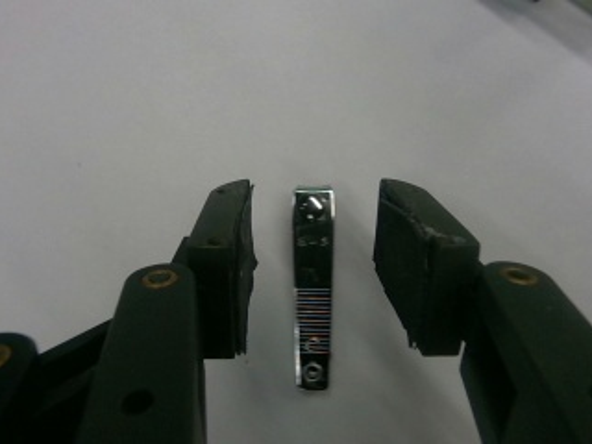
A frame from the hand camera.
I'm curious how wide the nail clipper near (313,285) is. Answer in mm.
~11 millimetres
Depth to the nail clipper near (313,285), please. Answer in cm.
~11.5 centimetres
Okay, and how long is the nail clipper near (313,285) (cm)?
~5.7 centimetres
